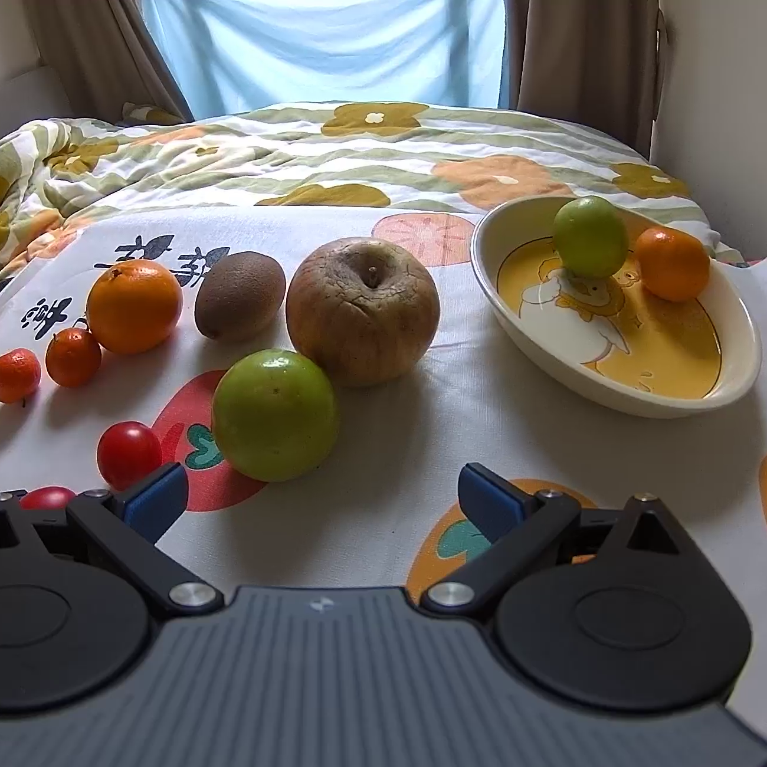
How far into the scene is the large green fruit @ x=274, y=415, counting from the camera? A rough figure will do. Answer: 0.16 m
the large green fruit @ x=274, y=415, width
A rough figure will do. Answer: 0.05 m
